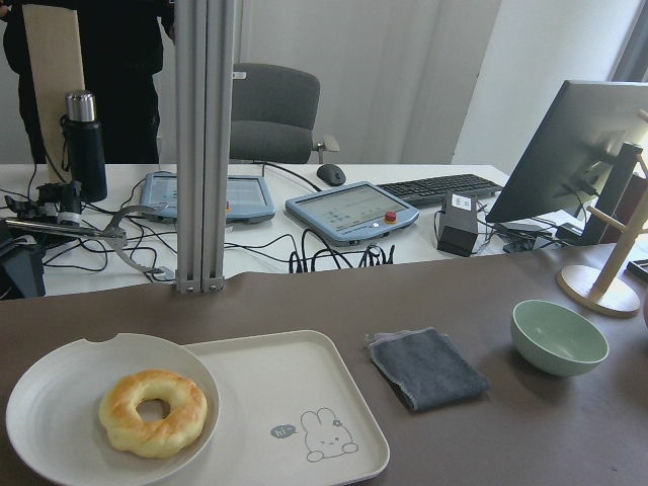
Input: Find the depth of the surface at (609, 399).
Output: 26.5in
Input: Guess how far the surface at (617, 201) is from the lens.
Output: 40.7in
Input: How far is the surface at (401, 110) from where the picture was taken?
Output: 105.0in
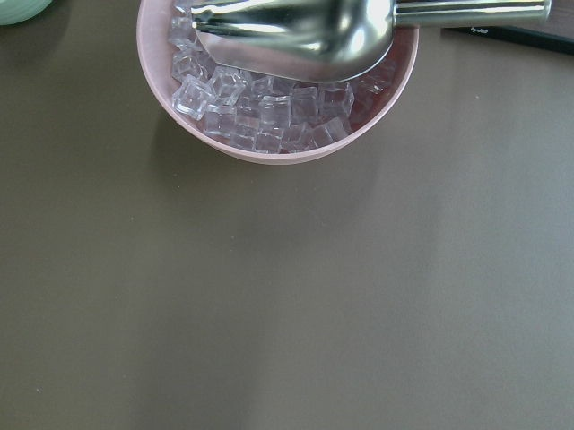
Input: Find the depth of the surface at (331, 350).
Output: 13.5in
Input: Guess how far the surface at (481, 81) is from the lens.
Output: 15.3in
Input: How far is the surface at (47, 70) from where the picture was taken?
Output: 15.3in
